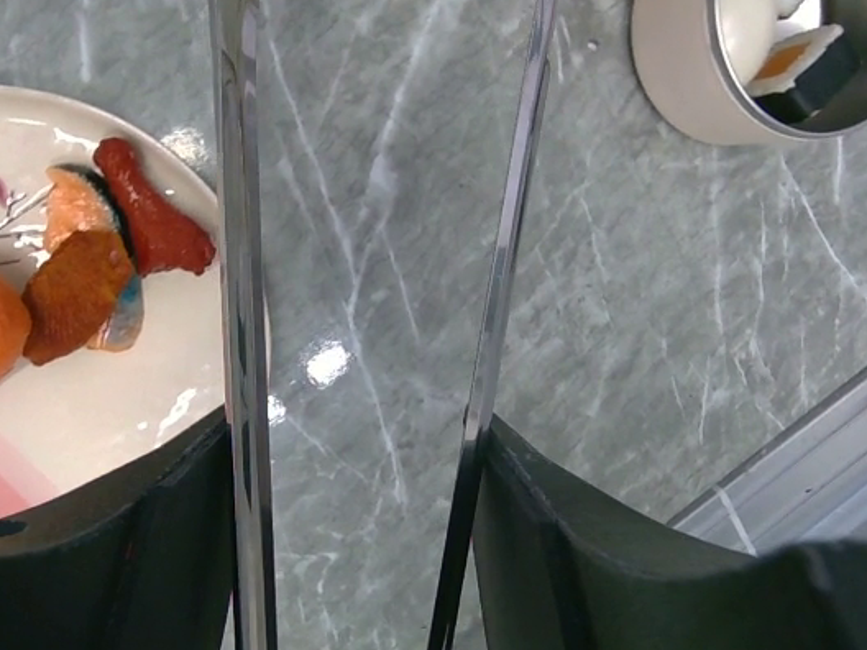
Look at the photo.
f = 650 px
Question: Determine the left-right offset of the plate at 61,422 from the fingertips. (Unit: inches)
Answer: left by 5.5

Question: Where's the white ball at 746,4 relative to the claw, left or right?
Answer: right

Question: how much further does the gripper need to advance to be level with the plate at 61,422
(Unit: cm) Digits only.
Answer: 7.0

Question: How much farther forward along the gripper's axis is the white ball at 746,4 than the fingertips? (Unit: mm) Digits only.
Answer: 205

